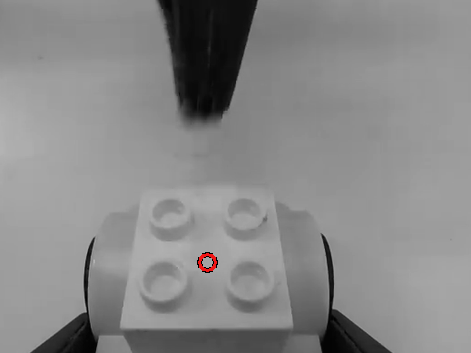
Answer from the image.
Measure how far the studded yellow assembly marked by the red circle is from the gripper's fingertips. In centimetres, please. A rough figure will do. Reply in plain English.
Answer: approx 3 centimeters
